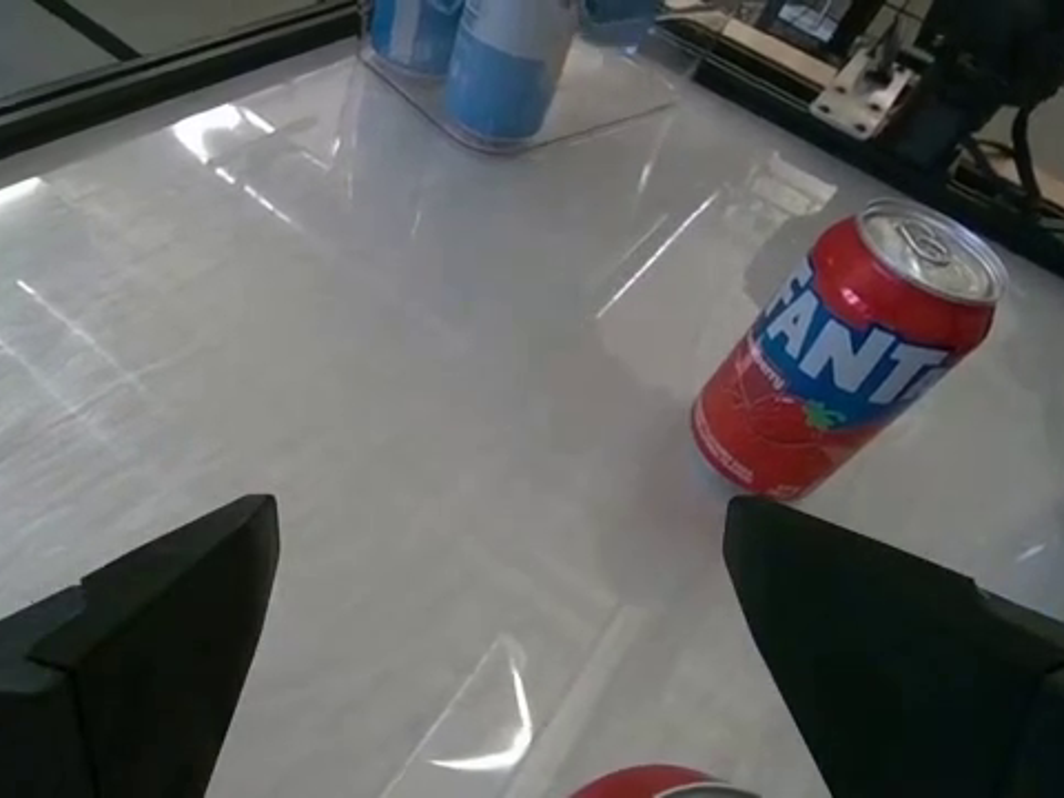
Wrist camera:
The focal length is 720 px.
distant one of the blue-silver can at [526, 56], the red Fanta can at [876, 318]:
the blue-silver can
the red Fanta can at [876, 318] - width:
61 millimeters
